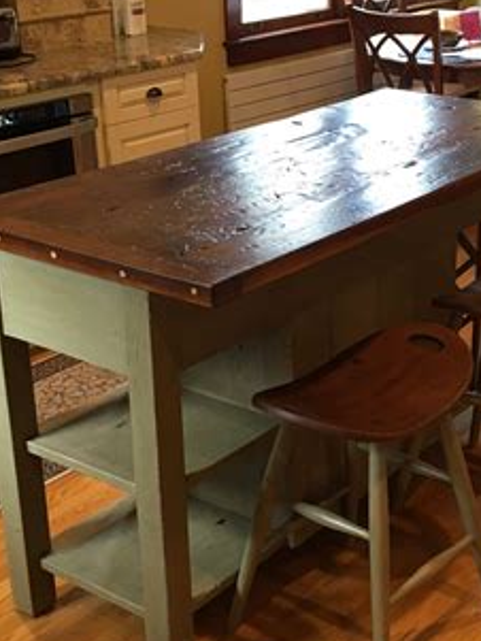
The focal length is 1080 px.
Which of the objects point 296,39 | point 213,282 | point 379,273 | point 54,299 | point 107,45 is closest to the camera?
point 213,282

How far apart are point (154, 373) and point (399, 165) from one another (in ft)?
2.69

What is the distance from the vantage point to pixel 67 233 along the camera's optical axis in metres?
1.98

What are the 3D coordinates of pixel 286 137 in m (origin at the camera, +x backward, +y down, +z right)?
(-2.68, -0.45, 0.11)

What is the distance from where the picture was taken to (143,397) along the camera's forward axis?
75.5 inches

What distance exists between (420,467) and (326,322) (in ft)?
1.26

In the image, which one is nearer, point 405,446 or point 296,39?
point 405,446

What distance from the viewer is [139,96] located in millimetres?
3816

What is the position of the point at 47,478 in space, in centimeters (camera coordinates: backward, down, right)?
(-298, 43, -52)

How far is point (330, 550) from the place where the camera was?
2.60 metres

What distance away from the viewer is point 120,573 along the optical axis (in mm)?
2259

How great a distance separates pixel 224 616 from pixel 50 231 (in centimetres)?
95

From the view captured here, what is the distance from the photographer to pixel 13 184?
137 inches

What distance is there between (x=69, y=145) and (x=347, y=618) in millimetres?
1937

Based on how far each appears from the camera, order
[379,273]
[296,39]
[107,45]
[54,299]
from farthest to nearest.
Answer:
[296,39]
[107,45]
[379,273]
[54,299]

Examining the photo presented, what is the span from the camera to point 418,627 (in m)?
2.31

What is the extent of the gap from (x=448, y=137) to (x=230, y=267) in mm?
1024

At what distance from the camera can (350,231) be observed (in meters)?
1.97

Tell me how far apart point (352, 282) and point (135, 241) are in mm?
557

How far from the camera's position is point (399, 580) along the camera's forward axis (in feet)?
8.07

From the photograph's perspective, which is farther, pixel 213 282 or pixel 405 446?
pixel 405 446

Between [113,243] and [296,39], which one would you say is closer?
[113,243]

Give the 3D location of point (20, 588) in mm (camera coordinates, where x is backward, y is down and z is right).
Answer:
(-2395, 590, -481)
